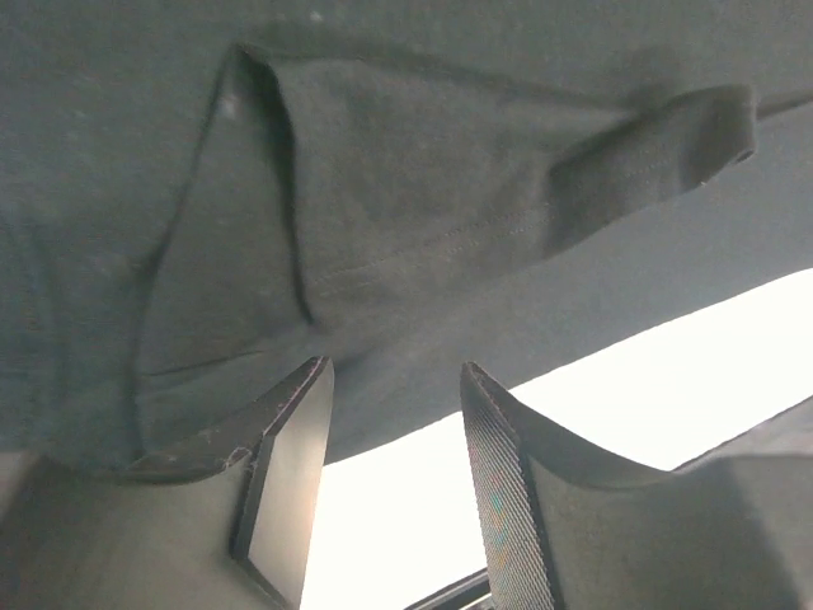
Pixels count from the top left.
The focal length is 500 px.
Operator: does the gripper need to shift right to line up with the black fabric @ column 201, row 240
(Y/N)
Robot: N
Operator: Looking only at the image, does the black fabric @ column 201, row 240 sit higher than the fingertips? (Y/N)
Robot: Y
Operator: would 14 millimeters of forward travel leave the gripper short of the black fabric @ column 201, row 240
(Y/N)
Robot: Y
